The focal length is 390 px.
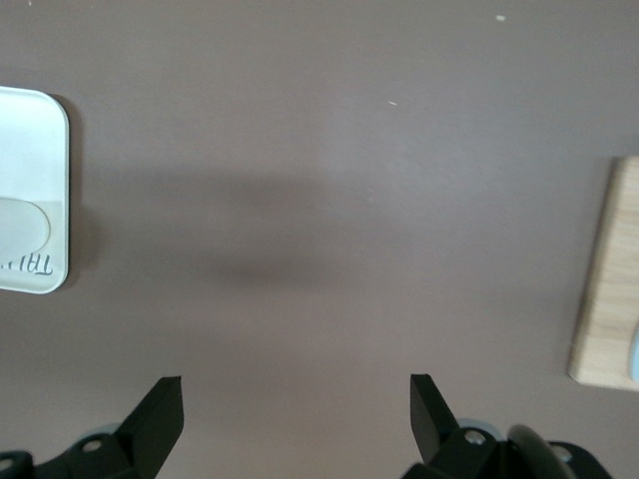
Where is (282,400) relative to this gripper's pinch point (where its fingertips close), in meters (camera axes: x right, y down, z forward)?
(-0.036, 0.127, 0.286)

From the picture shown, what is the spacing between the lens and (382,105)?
38.8 cm

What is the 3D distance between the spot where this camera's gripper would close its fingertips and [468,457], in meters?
0.08

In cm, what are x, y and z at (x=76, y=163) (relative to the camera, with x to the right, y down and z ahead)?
(-26.8, -8.5, 41.7)

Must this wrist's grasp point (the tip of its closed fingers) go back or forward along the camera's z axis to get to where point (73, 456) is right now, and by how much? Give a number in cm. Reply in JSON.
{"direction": "back", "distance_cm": 6.4}

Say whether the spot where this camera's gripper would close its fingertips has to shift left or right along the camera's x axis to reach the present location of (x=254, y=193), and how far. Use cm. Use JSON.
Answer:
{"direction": "left", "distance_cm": 6.1}

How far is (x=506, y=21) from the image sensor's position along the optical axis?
368 millimetres

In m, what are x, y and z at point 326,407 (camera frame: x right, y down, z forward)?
(0.006, 0.194, 0.447)

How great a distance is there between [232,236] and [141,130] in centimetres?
14.7

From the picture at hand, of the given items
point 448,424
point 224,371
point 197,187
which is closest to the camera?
point 448,424

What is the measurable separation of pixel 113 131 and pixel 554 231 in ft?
1.56

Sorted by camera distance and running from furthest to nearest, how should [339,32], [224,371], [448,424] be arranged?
[224,371]
[339,32]
[448,424]

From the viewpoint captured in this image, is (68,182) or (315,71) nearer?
(315,71)

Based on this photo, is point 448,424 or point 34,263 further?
point 34,263

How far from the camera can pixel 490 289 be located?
1.355 feet

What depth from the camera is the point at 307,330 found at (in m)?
0.43

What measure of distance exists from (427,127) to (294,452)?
0.40m

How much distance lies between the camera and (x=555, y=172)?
0.39 metres

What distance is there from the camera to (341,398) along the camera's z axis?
44.4 centimetres

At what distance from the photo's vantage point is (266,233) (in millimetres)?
418

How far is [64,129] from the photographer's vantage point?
403 mm

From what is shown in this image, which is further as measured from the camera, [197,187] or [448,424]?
[197,187]

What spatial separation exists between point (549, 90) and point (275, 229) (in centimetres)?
30.8

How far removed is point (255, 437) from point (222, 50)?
435 mm

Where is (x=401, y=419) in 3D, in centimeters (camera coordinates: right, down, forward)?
(9.2, 20.6, 44.4)

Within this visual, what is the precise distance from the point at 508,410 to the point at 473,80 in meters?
0.36

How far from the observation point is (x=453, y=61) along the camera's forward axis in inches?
14.84
